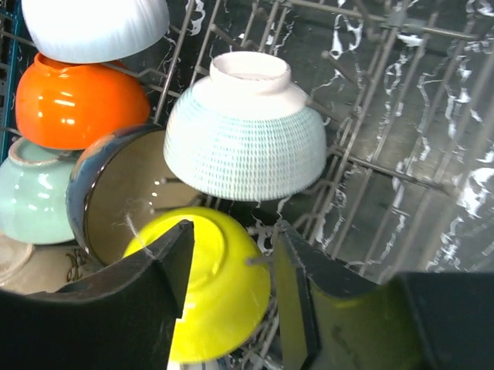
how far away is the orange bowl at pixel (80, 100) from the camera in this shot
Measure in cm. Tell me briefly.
26.8 cm, roughly.
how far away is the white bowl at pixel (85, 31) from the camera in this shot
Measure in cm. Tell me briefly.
24.9 cm, roughly.
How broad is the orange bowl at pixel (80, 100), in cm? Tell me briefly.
Probably around 7.1 cm.
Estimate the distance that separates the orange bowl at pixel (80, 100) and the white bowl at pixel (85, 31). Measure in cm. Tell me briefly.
Close to 5.3 cm.
